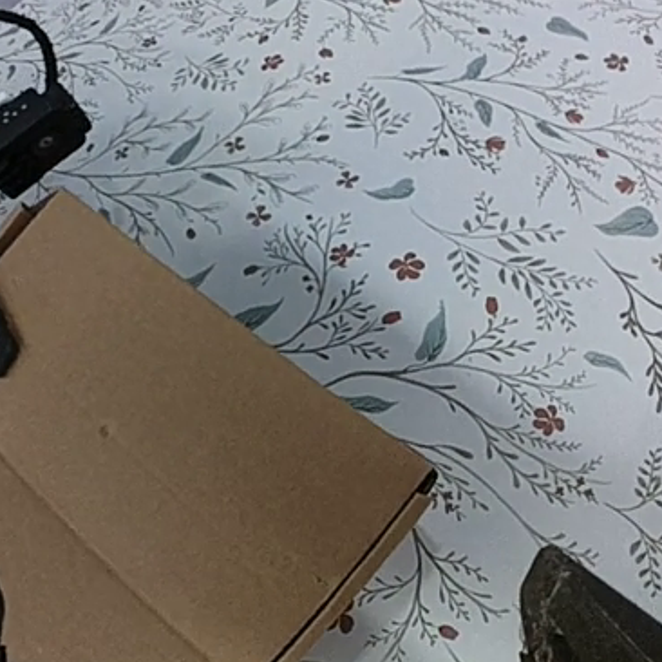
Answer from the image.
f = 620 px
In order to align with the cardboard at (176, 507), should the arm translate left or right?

For the cardboard, it's left.

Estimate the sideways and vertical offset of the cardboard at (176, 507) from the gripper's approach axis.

The gripper should go 2.5 cm to the left and 5.6 cm down.

